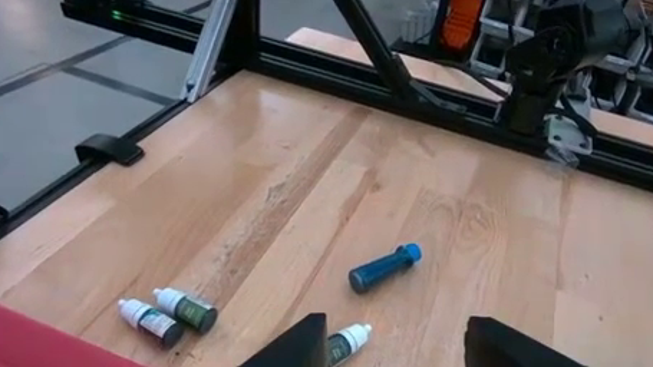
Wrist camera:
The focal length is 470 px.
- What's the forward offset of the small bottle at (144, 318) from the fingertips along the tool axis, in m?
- 0.169 metres forward.
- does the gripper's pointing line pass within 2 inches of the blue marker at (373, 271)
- no
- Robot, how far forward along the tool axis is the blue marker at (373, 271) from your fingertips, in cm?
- Close to 23.0 centimetres.
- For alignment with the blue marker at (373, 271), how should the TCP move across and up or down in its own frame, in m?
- The sideways and vertical offset from the gripper's axis to the blue marker at (373, 271) is 0.008 metres right and 0.083 metres down.
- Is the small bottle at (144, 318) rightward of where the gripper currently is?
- no
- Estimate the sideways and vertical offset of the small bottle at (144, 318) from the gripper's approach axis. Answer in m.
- Move the gripper 0.144 metres left and 0.091 metres down.
